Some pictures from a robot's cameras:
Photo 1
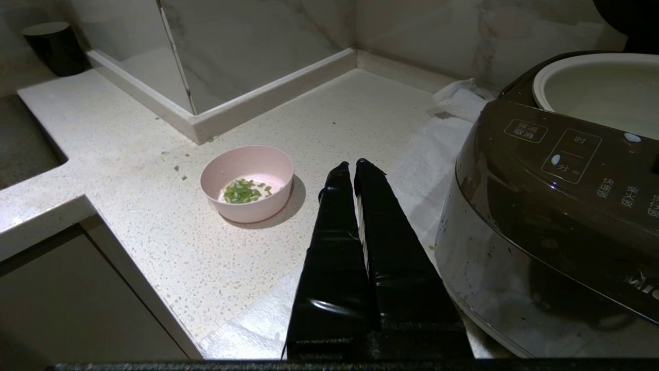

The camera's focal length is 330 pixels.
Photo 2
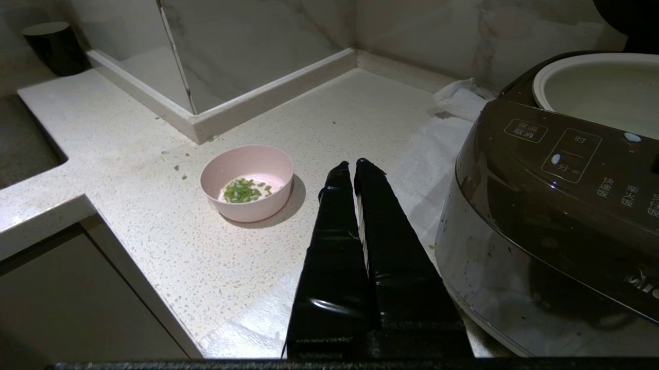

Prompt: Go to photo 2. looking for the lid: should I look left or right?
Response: right

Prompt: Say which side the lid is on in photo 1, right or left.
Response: right

